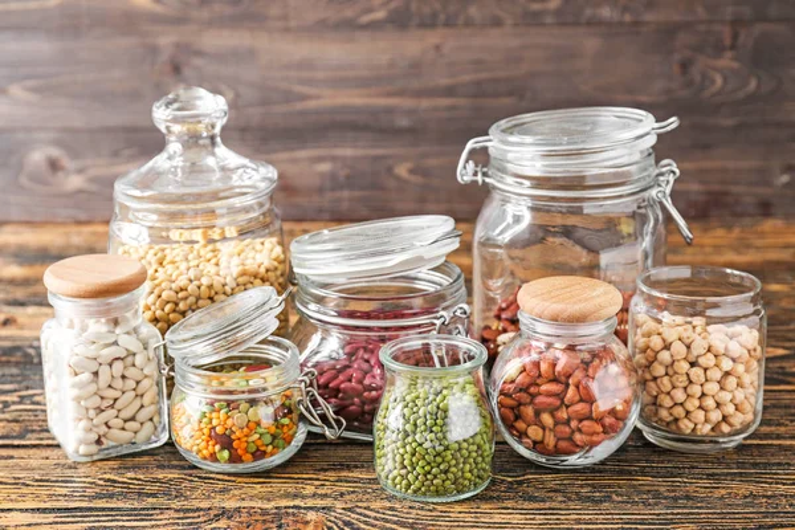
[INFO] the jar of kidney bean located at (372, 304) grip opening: 11.9 centimeters
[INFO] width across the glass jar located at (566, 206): 13.8 centimeters
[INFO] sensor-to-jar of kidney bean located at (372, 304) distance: 99.5 centimeters
